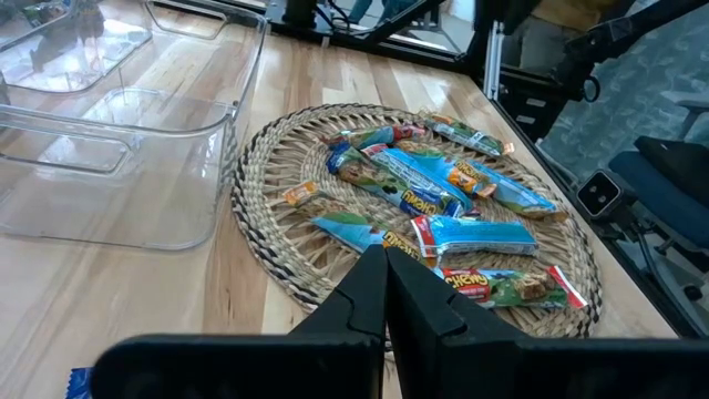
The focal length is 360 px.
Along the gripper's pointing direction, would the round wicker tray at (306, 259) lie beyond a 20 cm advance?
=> nope
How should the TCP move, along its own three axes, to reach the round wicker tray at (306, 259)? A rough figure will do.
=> left by 5 cm, then down by 7 cm, then forward by 13 cm
